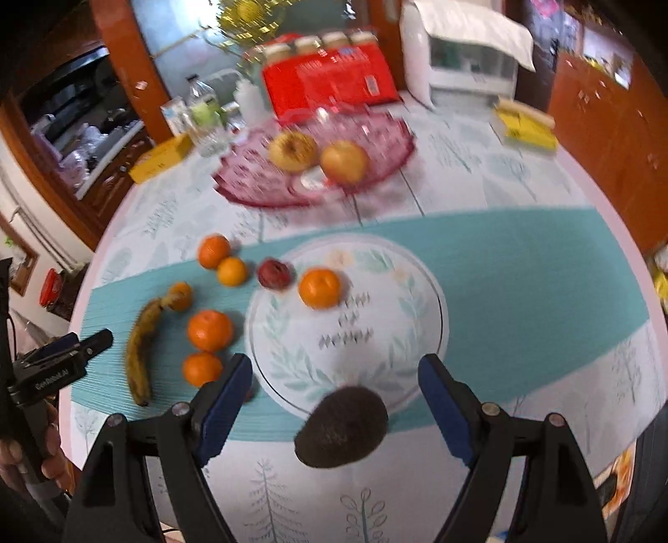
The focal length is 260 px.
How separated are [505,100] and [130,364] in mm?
741

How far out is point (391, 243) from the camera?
28.0 centimetres

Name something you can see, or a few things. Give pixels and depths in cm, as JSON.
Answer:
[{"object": "avocado", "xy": [341, 426], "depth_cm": 15.1}]

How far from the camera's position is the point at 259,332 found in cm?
25.0

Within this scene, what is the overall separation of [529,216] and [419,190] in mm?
169

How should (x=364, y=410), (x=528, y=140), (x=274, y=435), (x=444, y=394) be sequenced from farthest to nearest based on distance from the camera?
(x=528, y=140), (x=274, y=435), (x=364, y=410), (x=444, y=394)

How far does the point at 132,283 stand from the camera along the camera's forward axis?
0.320 m

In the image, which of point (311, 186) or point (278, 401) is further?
point (311, 186)

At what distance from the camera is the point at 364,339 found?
23.1 centimetres

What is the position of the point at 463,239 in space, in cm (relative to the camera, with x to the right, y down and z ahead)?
(15.1, -5.7, 27.0)

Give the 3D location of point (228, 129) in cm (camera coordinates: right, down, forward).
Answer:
(-28.0, -41.7, 53.8)

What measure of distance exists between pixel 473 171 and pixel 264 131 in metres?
0.347

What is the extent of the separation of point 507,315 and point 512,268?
6.1 centimetres

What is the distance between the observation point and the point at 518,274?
9.30 inches

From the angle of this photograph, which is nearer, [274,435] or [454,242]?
[274,435]

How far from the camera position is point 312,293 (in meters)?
0.228

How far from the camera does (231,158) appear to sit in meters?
0.327

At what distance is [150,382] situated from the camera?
23.5 centimetres
